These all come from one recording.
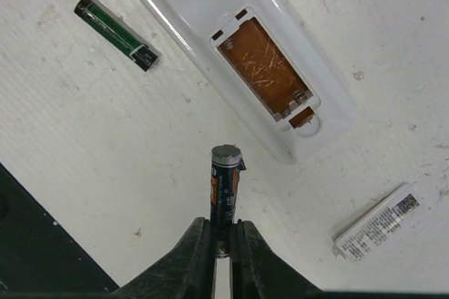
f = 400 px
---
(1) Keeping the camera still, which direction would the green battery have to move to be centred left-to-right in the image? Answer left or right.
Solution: right
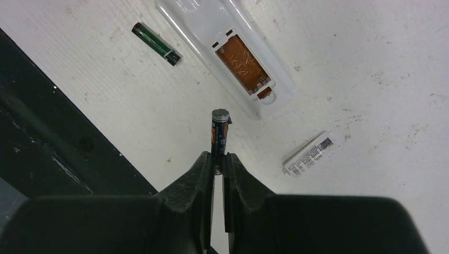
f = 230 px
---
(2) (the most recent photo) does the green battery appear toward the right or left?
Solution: left
